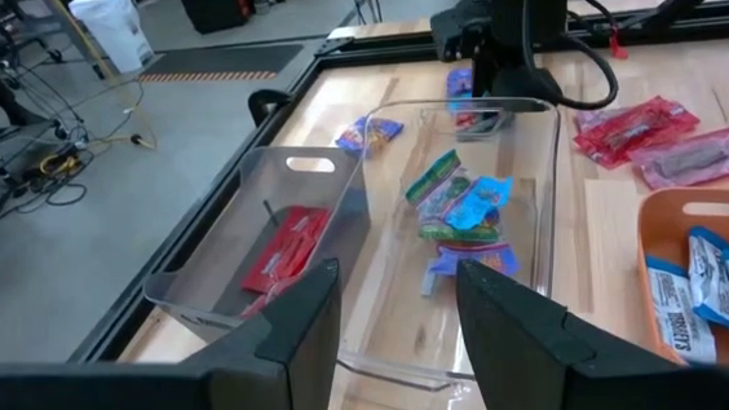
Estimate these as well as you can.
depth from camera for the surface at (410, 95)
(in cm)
61.6 cm
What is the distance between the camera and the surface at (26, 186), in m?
2.662 m
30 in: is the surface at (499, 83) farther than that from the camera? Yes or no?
no
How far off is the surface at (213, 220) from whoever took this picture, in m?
0.505 m
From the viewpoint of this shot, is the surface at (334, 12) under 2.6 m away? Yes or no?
no
